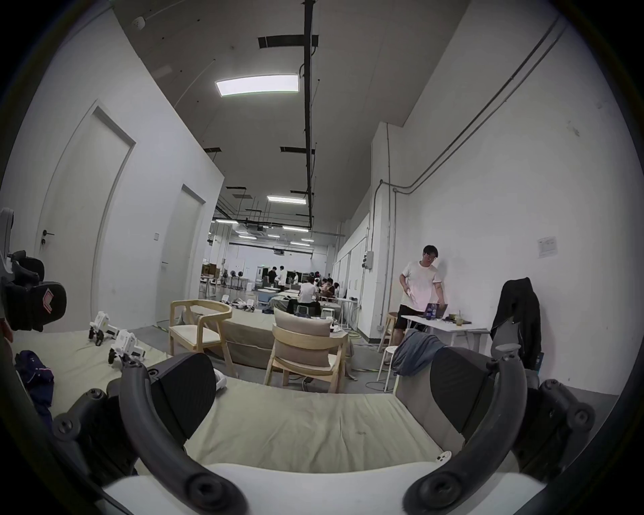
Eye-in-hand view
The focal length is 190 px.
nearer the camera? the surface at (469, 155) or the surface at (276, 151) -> the surface at (469, 155)
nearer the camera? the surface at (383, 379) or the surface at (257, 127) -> the surface at (383, 379)
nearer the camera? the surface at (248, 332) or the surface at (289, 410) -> the surface at (289, 410)
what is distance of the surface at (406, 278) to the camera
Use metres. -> 2.67 m
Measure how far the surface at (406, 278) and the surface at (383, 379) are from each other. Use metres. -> 1.48 m
